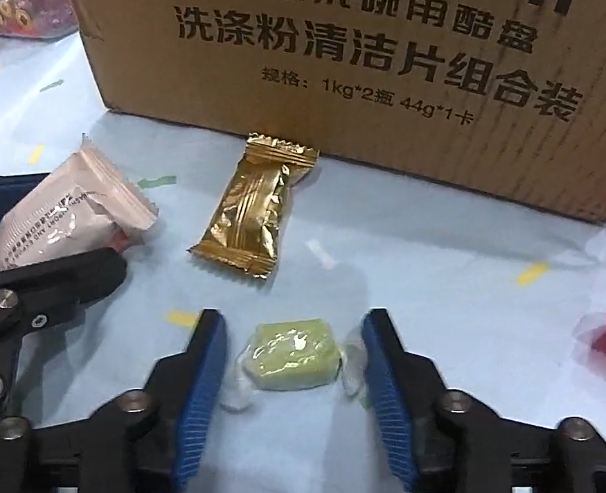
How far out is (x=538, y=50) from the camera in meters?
0.10

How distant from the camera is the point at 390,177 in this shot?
161 millimetres

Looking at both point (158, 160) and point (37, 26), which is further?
point (37, 26)

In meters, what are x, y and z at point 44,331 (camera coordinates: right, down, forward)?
(-0.088, 0.031, 0.126)

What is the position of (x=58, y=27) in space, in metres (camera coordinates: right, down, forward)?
(-0.162, -0.141, 0.221)

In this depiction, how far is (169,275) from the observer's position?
5.48 inches

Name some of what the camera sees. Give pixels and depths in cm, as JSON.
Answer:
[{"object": "gold packet", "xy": [253, 214], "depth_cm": 14.4}, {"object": "green wrapped candy", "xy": [293, 354], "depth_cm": 11.9}]

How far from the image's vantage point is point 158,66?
147 mm

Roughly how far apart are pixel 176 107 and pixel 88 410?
120mm

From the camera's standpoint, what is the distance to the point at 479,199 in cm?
15.6

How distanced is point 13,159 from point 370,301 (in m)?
0.17

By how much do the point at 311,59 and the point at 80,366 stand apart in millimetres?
124

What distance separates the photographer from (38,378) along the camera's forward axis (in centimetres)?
11.7

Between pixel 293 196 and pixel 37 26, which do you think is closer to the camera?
pixel 293 196

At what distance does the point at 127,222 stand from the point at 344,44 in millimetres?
88

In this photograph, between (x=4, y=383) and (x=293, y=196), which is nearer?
(x=4, y=383)

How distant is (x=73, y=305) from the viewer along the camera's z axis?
0.374ft

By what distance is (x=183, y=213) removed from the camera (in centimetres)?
15.2
